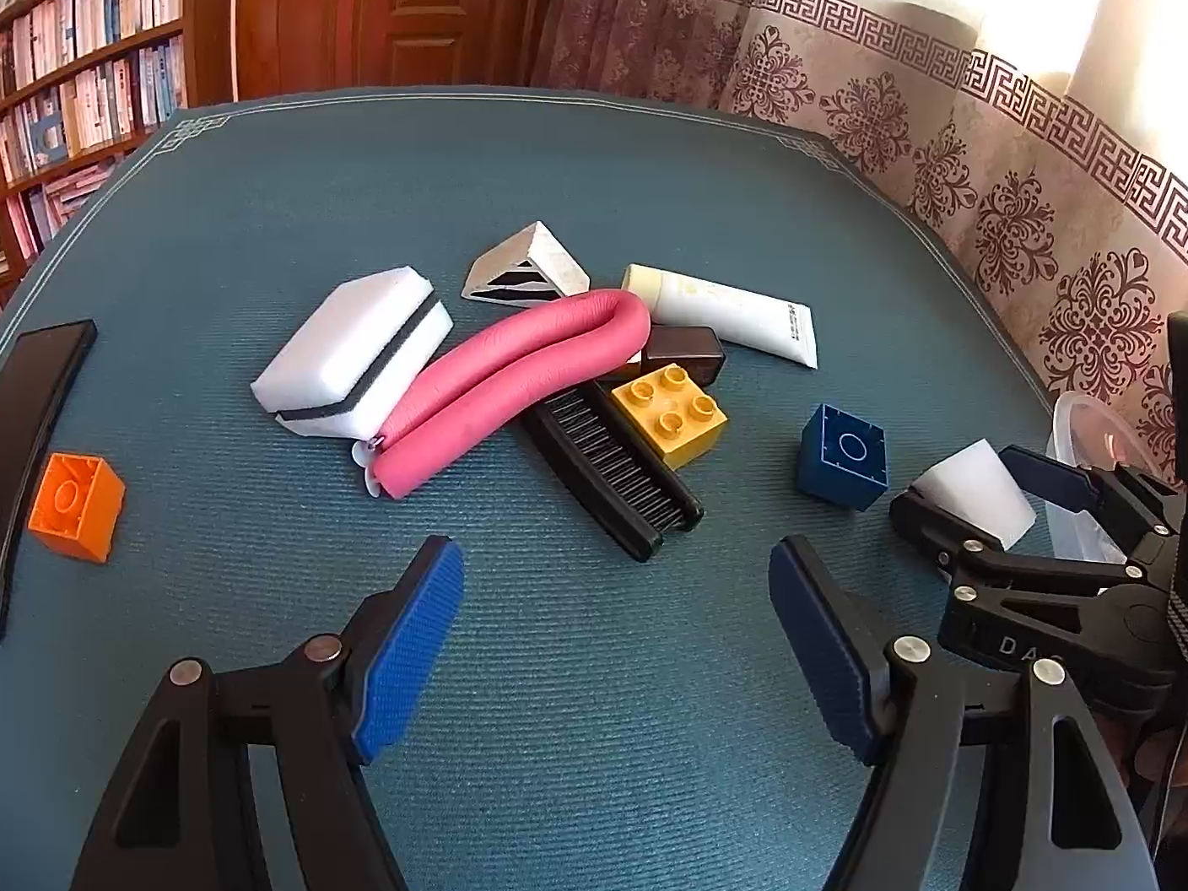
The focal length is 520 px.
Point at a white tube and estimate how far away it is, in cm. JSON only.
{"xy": [773, 326], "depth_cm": 23.4}
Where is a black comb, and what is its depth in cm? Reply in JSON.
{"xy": [585, 440], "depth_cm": 17.2}
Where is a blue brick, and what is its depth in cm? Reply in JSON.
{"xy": [843, 458], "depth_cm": 18.2}
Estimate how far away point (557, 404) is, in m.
0.18
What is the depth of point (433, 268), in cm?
23.6
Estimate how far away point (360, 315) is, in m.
0.15
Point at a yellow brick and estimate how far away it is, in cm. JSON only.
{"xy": [679, 420], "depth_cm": 17.5}
